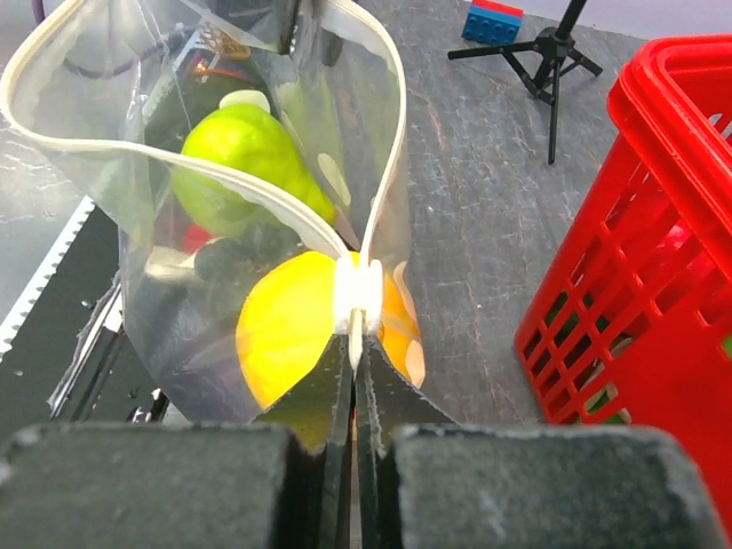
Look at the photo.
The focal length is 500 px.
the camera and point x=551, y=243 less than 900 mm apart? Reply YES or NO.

YES.

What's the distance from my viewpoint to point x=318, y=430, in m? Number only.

0.072

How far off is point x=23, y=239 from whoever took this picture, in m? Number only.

0.387

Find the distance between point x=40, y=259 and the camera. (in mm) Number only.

380

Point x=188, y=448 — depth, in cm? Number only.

3.2

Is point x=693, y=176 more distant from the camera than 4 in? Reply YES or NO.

YES.

